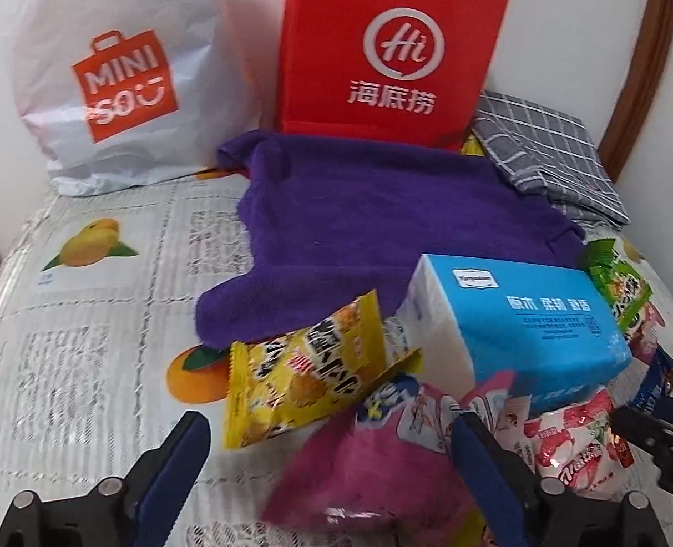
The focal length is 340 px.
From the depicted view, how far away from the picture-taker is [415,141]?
0.376 metres

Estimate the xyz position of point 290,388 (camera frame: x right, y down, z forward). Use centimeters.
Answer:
(-2.0, 5.0, 14.1)

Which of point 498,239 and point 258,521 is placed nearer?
point 258,521

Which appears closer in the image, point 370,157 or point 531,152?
point 370,157

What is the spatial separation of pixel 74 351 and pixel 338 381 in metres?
0.168

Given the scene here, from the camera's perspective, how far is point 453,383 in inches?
6.08

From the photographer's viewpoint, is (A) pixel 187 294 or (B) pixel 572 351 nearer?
(B) pixel 572 351

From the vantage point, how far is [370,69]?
12.03 inches

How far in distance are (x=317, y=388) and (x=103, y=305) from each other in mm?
163

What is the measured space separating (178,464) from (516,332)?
0.525ft

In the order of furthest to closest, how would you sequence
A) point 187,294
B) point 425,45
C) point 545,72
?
1. point 545,72
2. point 425,45
3. point 187,294

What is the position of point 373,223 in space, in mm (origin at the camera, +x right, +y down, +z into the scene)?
(32, -44, 296)

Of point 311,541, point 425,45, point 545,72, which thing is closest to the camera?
point 311,541

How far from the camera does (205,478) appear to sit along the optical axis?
132 millimetres

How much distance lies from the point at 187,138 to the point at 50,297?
0.614ft

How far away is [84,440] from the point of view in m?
0.129

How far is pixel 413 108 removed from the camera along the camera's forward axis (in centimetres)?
34.6

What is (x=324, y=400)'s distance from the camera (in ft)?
0.465

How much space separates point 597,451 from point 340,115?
0.371m

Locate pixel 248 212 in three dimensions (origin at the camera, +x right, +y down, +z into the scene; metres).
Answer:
(-0.068, -0.049, 0.256)

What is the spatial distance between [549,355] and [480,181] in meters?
0.290

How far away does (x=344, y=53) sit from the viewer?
0.288 meters

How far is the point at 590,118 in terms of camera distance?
1.676ft
